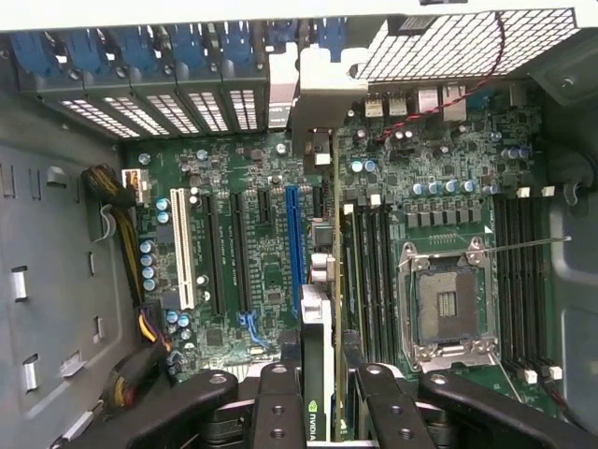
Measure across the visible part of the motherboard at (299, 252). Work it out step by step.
True size ≈ 31.4 cm
Edge pixels: (143, 252), (548, 252)
Apparent size = 548 - 143 = 405 px
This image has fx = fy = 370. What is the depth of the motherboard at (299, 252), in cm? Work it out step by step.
Distance from the camera = focal length * true size / apparent size = 370 * 31.4 / 405 = 28.7 cm
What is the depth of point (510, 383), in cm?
29.5
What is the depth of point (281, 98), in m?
0.201
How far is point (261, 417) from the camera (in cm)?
8.1
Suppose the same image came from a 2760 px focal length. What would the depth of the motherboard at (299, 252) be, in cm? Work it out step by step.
Distance from the camera = focal length * true size / apparent size = 2760 * 31.4 / 405 = 214.0 cm
